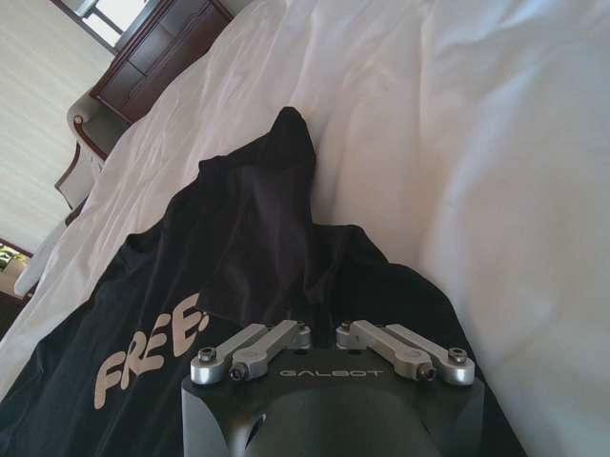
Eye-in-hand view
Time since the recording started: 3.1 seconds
Input: closer to camera: the point seen at column 275, row 199 or the spot at column 501, row 85?
Output: The spot at column 501, row 85.
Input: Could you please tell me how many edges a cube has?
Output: 12 edges
Input: In three-dimensional space, how far apart are the point seen at column 275, row 199 and the spot at column 284, row 235?
Output: Around 4.7 cm.
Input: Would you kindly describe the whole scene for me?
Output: A crumpled black garment with light lettering lies on white bedding, with a gripper in front of it. Dark wooden furniture and a pale wall can be seen in the background at the left.
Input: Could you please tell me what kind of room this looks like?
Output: A bedroom
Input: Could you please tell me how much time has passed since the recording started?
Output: 3.1 seconds
Input: Estimate depth: the spot at column 228, row 69.
Output: Around 83.2 cm.
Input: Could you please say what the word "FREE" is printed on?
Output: The word "FREE" is printed on the black garment.
Input: Distance of the spot at column 456, row 178 from the lens?
Output: Around 20.6 cm.
